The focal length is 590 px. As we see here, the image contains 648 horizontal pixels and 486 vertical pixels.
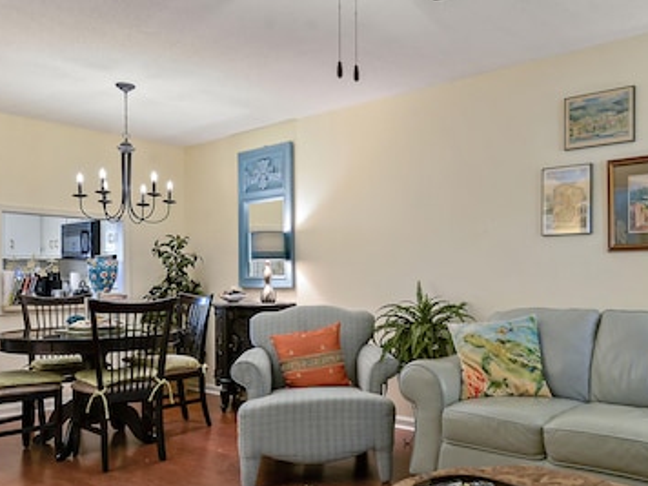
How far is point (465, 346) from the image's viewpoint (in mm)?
3221

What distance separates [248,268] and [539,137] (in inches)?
123

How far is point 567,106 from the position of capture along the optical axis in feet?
12.0

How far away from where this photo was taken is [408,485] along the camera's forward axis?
6.12 feet

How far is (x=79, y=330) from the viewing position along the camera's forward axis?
414 cm

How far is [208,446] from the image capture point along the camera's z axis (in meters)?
4.08

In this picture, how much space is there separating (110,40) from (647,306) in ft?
11.5

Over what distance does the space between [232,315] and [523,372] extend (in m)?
2.85

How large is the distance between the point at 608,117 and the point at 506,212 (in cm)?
86

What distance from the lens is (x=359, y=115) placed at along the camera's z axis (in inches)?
195

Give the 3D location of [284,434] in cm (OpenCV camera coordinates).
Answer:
(-20, 103, 317)

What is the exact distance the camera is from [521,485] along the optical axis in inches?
72.2

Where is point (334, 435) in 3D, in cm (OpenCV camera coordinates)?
(6, 105, 318)

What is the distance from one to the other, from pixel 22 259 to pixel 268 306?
2195 mm

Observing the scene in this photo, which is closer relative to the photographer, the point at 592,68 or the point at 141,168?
the point at 592,68

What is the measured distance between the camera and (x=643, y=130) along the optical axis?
3.33 meters

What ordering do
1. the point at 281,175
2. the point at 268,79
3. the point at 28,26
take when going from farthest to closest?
the point at 281,175, the point at 268,79, the point at 28,26

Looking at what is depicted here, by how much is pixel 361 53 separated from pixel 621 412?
8.51 feet

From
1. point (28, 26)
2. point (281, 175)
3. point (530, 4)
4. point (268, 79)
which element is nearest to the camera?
point (530, 4)

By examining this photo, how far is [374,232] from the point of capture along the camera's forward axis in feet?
15.7

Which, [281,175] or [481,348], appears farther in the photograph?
[281,175]

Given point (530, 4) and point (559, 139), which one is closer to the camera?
point (530, 4)

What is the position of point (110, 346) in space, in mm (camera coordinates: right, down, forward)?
(-1261, 636, 3748)
